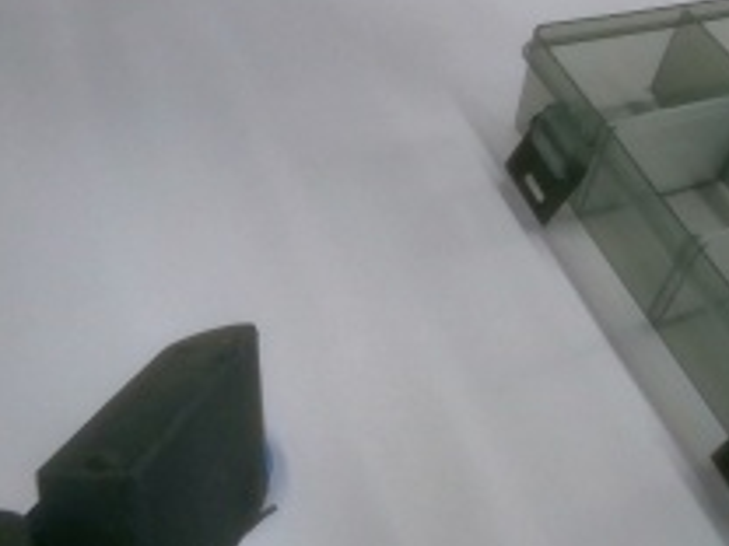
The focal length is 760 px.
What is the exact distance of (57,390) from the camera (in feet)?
0.680

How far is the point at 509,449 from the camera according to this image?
0.657ft

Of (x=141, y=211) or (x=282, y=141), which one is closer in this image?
(x=141, y=211)

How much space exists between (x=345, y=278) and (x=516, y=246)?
0.187 ft

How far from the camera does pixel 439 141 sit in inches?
10.85

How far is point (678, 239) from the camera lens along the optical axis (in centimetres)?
19.9

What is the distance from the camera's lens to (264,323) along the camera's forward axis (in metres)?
0.223

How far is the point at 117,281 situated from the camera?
0.230 meters

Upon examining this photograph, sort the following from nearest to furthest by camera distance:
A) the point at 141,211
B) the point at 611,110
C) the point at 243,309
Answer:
the point at 243,309, the point at 141,211, the point at 611,110

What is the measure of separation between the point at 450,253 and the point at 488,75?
0.314ft

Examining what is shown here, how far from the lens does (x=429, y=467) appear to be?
197 mm

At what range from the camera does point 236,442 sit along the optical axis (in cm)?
8.8

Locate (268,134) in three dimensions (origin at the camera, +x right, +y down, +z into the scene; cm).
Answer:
(-3.2, -4.7, 27.2)

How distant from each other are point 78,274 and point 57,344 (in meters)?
0.024

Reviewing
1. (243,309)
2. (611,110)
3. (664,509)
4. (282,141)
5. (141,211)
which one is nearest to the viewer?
(664,509)

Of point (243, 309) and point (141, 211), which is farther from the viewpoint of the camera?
point (141, 211)

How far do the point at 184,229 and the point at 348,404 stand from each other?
0.079m

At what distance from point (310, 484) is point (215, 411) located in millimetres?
117

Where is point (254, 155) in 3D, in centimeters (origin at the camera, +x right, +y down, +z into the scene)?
(-3.6, -3.9, 26.5)

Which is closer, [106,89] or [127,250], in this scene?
[127,250]

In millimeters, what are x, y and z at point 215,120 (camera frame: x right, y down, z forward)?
(-50, -52, 275)

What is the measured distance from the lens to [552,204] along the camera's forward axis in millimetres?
241

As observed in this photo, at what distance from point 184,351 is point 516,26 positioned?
0.272 metres
